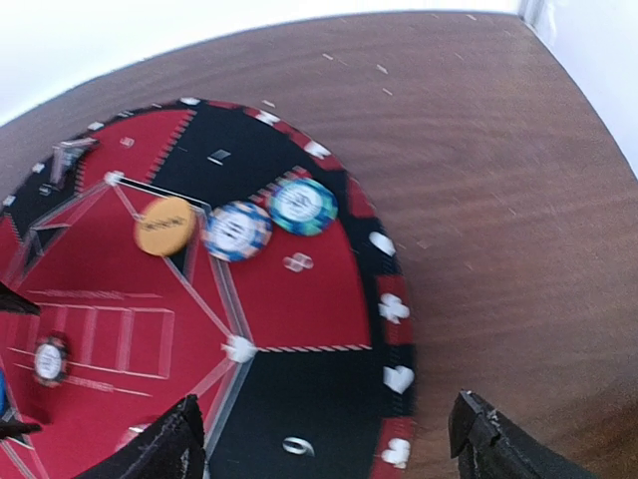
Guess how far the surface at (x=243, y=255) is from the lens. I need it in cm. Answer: 20.9 cm.
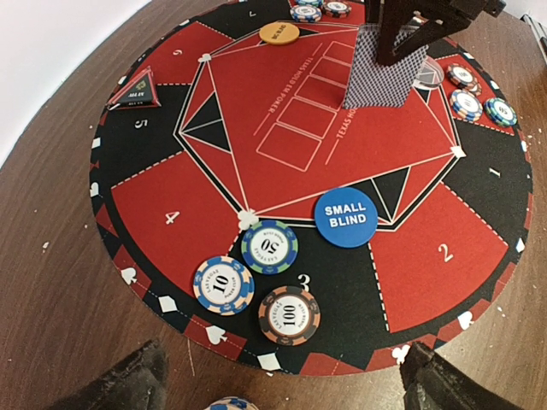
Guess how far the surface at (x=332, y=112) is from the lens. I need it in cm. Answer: 25.5 cm.
